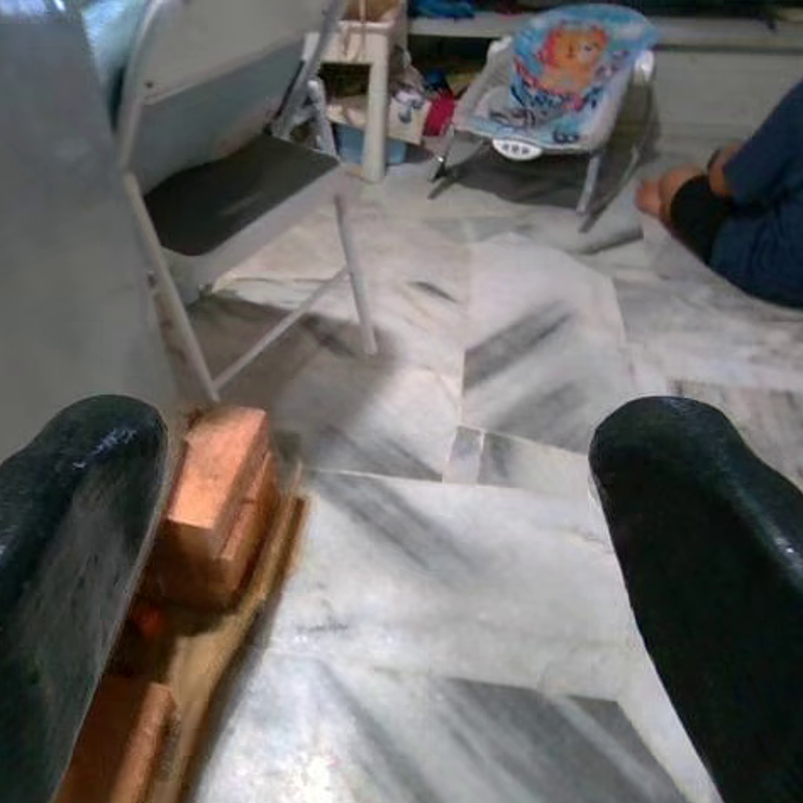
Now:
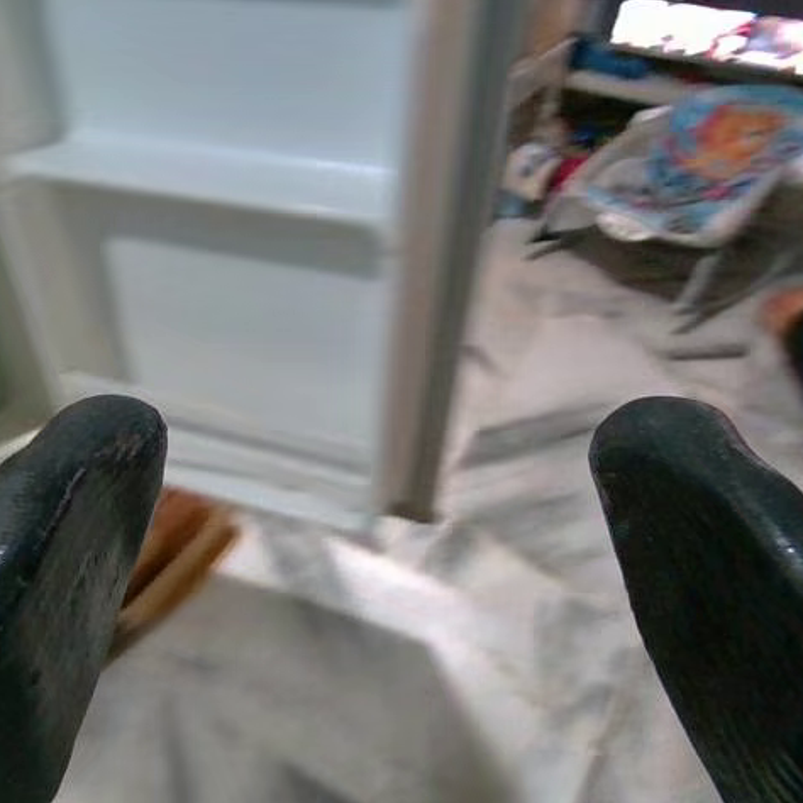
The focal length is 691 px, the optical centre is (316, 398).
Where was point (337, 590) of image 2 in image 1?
[420, 521]
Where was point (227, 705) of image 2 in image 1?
[374, 651]
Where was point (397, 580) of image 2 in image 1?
[465, 496]
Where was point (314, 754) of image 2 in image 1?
[468, 664]
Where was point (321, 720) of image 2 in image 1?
[460, 634]
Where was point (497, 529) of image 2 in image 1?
[524, 429]
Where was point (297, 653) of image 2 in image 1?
[412, 585]
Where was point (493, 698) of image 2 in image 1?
[590, 565]
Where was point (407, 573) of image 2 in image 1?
[471, 487]
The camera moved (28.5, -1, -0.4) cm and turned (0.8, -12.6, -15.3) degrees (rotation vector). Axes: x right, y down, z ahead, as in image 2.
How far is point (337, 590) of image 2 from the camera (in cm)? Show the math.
Match in image 1: (420, 521)
Lens distortion: small
Corrected for the turn = (420, 521) rotated by (-0.8, 12.6, 15.3) degrees = (541, 583)
Disparity in x = 541 - 337 = 204 px
Pixels from centre = 541 - 316 = 225 px
Depth = (focal length * move right - pixels from centre * move ahead) / disparity = (691 * 28.5 - 225 * (-0.4)) / 204 = (19693.5 - (-90)) / 204 = 19783.5 / 204 = 97.0 cm
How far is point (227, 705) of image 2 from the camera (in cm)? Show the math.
Match in image 1: (374, 651)
Lens distortion: small
Corrected for the turn = (374, 651) rotated by (-0.8, 12.6, 15.3) degrees = (457, 698)
Disparity in x = 457 - 227 = 230 px
Pixels from centre = 457 - 316 = 141 px
Depth = (focal length * move right - pixels from centre * move ahead) / disparity = (691 * 28.5 - 141 * (-0.4)) / 230 = (19693.5 - (-56.4)) / 230 = 19749.9 / 230 = 85.9 cm
